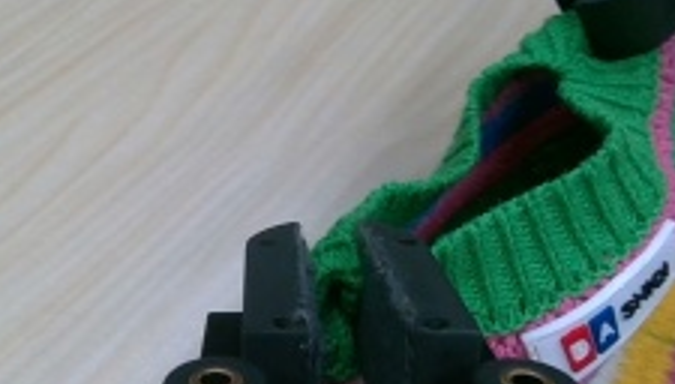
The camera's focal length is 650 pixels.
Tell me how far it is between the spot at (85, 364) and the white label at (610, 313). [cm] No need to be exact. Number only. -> 16
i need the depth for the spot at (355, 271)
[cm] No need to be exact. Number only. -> 10
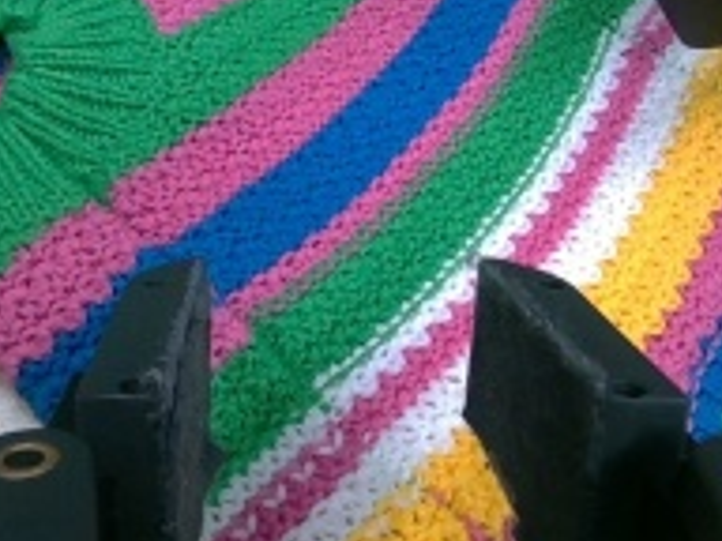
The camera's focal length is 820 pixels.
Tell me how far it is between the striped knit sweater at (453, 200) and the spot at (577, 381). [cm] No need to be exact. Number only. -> 8
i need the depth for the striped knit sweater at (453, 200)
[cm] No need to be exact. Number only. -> 15
